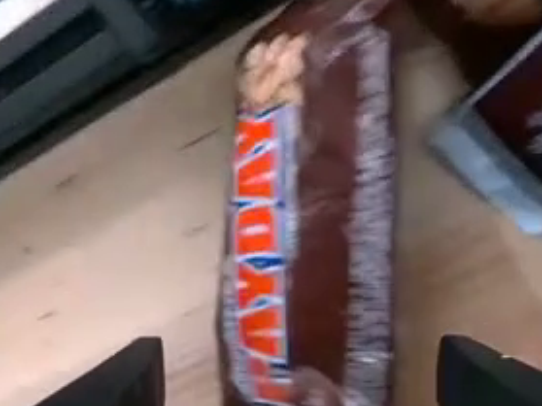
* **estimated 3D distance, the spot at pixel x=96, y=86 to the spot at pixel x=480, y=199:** 9 centimetres
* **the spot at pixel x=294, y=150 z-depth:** 12 centimetres
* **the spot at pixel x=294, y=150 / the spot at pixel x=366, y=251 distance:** 2 centimetres
